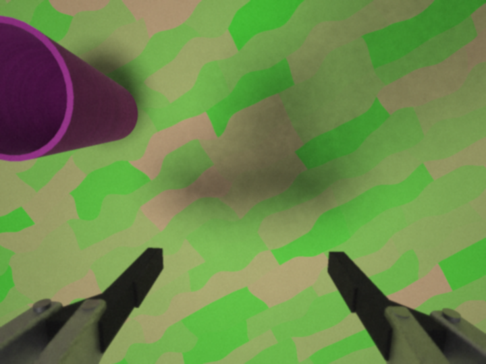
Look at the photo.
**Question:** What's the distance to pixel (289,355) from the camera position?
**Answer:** approximately 240 mm

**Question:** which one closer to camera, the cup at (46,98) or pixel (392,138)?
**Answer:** the cup at (46,98)

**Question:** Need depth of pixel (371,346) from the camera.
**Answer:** approximately 234 mm

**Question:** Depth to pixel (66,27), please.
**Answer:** approximately 201 mm

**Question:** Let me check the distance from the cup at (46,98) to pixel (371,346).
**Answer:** approximately 332 mm

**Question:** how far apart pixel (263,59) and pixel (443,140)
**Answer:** approximately 156 mm

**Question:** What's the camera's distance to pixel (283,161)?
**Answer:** approximately 211 mm

